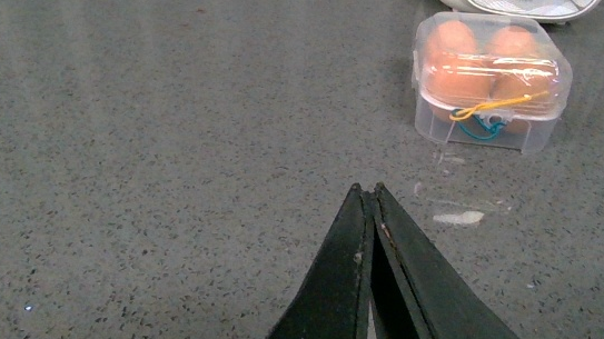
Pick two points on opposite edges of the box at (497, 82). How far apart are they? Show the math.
Real span ≈ 10.6 cm
Opposite edges: (412, 73), (570, 90)
Span in the image = √((570 − 412)² + (90 − 73)²) = 159 px
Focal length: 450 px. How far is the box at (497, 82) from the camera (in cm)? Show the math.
Depth = focal length × real span / span in the image = 450 × 10.6 / 159 = 30.0 cm
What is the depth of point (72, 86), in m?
0.365
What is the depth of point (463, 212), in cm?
26.3
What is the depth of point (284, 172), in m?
0.286
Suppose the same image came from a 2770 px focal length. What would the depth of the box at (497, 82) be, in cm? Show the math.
Depth = focal length × real span / span in the image = 2770 × 10.6 / 159 = 184.7 cm
